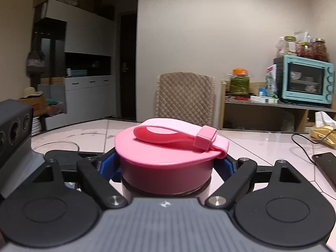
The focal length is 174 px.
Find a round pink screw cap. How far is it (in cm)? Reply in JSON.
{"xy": [165, 161], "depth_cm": 10.4}
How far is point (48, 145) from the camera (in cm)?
41.9
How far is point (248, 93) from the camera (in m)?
1.120
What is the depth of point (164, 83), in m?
1.272
